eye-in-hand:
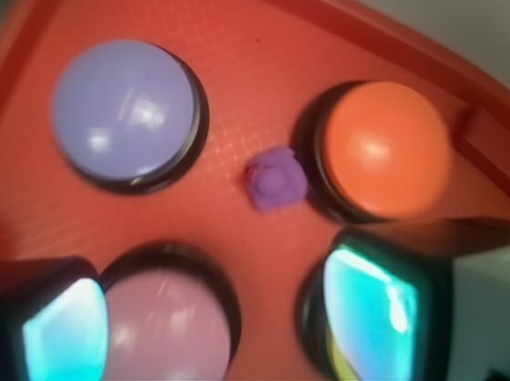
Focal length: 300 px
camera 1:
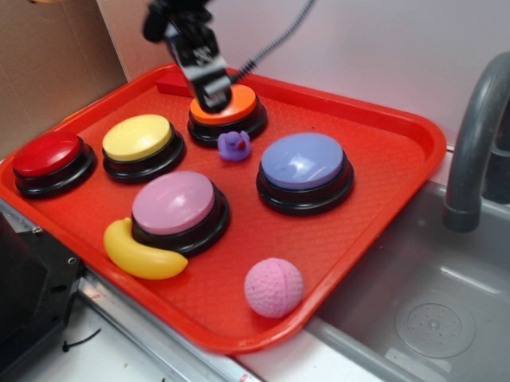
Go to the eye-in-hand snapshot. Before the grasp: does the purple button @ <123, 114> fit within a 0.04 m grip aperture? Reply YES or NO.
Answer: NO
